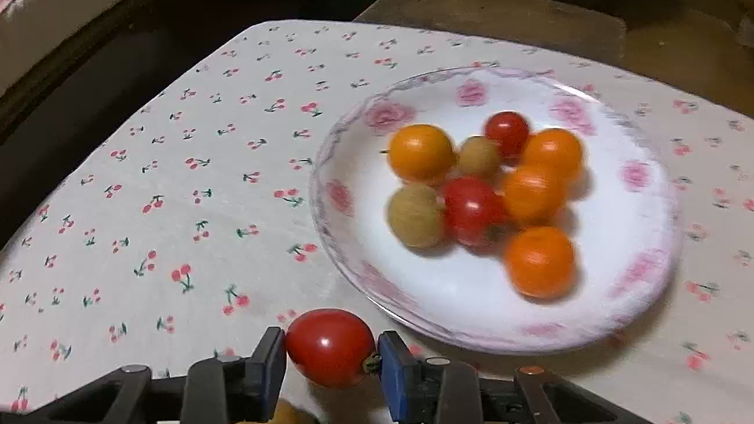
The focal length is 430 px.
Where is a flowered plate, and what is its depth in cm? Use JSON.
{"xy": [640, 276], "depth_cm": 15.4}
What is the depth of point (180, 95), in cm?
36.1
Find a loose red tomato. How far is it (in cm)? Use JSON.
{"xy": [330, 347], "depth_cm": 13.4}
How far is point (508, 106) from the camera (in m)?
0.248
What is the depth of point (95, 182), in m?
0.305
